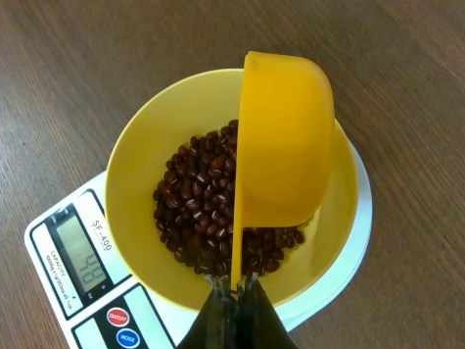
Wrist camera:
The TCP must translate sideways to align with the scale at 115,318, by 3.1 inches left.
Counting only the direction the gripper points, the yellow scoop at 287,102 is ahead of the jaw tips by 1.6 inches.
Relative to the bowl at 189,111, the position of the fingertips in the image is lower.
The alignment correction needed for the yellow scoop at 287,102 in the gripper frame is 0.6 inches right and 1.9 inches up.
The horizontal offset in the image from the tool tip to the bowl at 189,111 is 1.2 inches left.
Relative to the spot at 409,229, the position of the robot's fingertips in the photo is lower.
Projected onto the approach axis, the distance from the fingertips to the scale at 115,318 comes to 2.8 inches.
